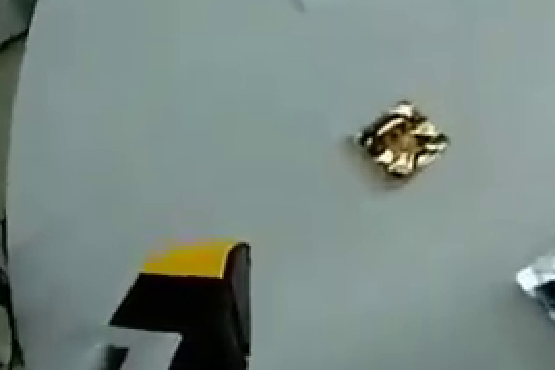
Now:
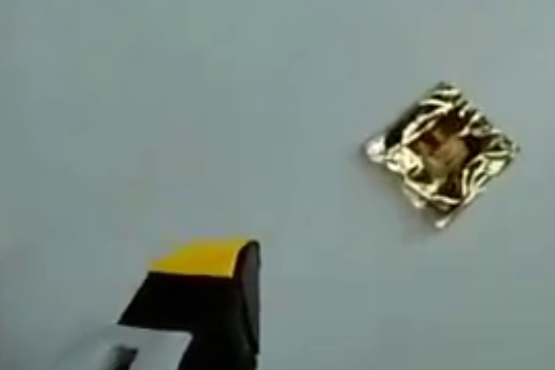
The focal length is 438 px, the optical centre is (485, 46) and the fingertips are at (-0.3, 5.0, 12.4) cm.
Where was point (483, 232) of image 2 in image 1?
[425, 193]
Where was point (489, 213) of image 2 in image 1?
[431, 181]
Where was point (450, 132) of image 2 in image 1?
[407, 131]
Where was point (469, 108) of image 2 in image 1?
[420, 117]
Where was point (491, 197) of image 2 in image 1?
[432, 171]
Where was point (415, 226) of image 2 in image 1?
[379, 187]
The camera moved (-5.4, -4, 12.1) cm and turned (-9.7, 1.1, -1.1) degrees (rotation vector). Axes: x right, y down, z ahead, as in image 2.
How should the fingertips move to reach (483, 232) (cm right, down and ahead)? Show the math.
In image 1: (425, 193)
Lens distortion: noticeable, but triangulation still works here
Without the rotation = (425, 193) rotated by (9.7, -1.1, 1.1) degrees = (417, 113)
Parallax in y = 113 - 232 = -119 px
Pixels from centre = 113 - 46 = 67 px
Depth = (focal length * move down - pixels from centre * move ahead) / parallax = (438 * (-4) - 67 * 12.1) / (-119) = (-1752 - 810.7) / (-119) = -2562.7 / (-119) = 21.5 cm
Right of the camera: about -0.1 cm
Down from the camera: about 9.8 cm
Offset = (right, down, depth) - fingertips = (-0.1, 9.8, 21.5) - (-0.3, 5.0, 12.4) = (0.2, 4.8, 9.1) cm
Between the fingers? no
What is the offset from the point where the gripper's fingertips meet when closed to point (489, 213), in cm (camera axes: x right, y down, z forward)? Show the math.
In image 1: (431, 181)
Lens distortion: small
Without the rotation = (431, 181) rotated by (9.7, -1.1, 1.1) degrees = (423, 102)
Parallax in y = 102 - 213 = -111 px
Pixels from centre = 102 - 46 = 56 px
Depth = (focal length * move down - pixels from centre * move ahead) / parallax = (438 * (-4) - 56 * 12.1) / (-111) = (-1752 - 677.6) / (-111) = -2429.6 / (-111) = 21.9 cm
Right of the camera: about 0.2 cm
Down from the camera: about 8.8 cm
Offset = (right, down, depth) - fingertips = (0.2, 8.8, 21.9) - (-0.3, 5.0, 12.4) = (0.5, 3.8, 9.5) cm
Between the fingers? no
